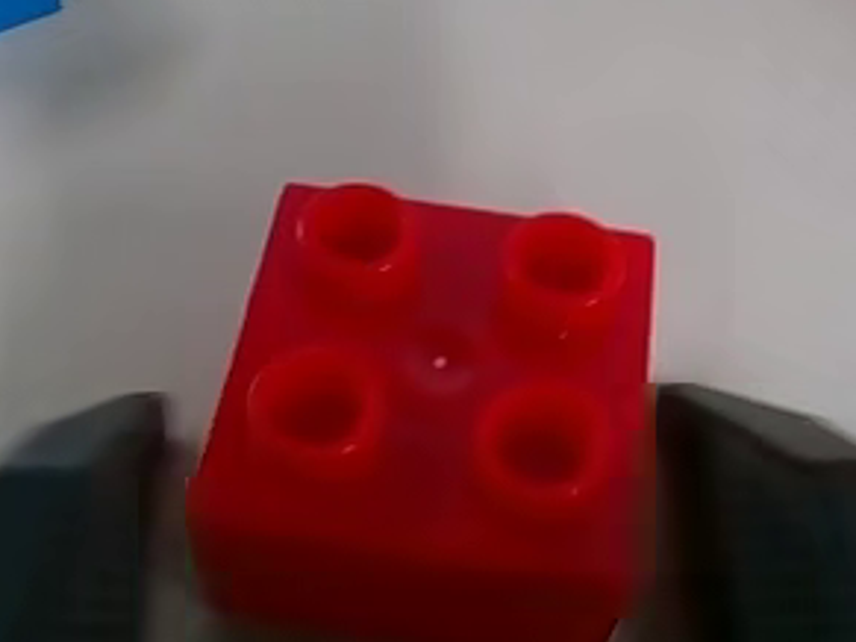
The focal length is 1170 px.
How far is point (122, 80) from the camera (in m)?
0.133
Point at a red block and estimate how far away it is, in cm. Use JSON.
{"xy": [422, 469], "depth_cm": 8.3}
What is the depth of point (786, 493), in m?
0.080
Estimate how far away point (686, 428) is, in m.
0.096
